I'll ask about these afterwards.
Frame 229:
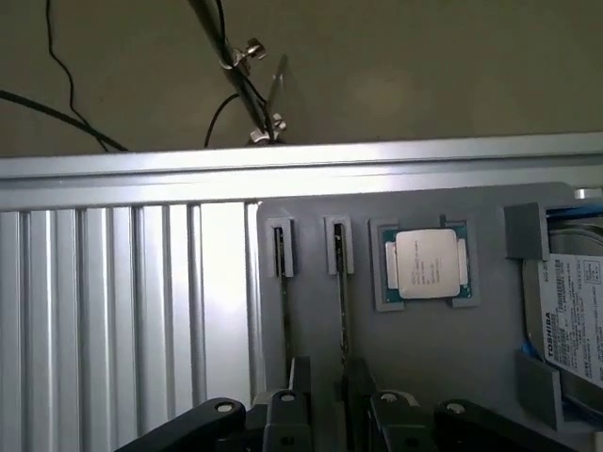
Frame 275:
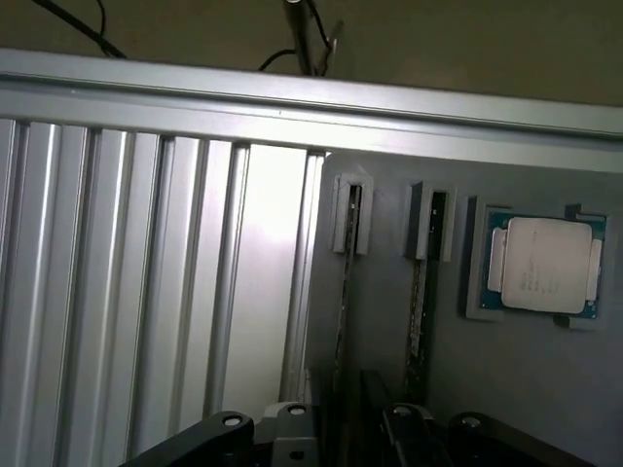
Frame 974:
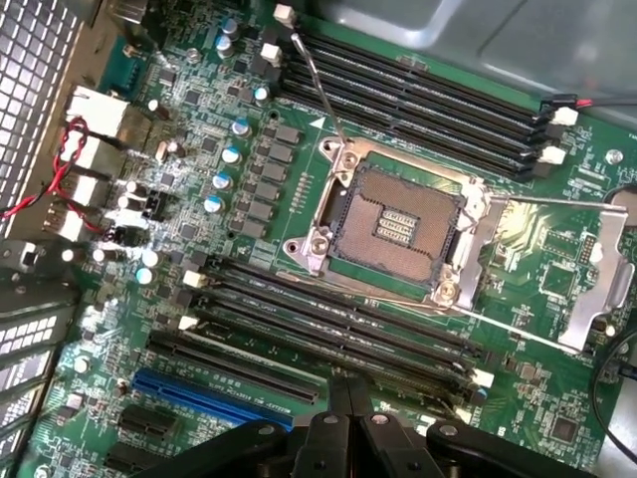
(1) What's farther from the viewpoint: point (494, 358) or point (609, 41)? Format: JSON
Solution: {"value": "point (494, 358)"}
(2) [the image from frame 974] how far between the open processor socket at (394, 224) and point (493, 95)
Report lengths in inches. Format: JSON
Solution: {"value_in": 3.4}
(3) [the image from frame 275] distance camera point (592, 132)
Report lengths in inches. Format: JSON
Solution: {"value_in": 7.5}
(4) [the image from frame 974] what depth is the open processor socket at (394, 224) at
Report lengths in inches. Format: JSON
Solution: {"value_in": 8.1}
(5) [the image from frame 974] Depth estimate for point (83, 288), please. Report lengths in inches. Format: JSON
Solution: {"value_in": 8.0}
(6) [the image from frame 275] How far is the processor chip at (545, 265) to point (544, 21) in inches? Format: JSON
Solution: {"value_in": 45.5}
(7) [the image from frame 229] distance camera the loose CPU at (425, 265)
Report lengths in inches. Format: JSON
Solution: {"value_in": 8.9}
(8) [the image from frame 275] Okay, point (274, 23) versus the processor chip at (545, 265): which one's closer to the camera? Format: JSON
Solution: {"value": "processor chip at (545, 265)"}
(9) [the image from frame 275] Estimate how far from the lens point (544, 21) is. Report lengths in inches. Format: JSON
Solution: {"value_in": 40.0}
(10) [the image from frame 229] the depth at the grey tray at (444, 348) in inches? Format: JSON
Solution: {"value_in": 9.3}
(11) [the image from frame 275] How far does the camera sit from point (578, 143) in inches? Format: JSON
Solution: {"value_in": 7.6}
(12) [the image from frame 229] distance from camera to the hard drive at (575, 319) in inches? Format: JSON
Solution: {"value_in": 7.3}
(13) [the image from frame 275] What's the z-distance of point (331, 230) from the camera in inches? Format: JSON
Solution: {"value_in": 7.3}
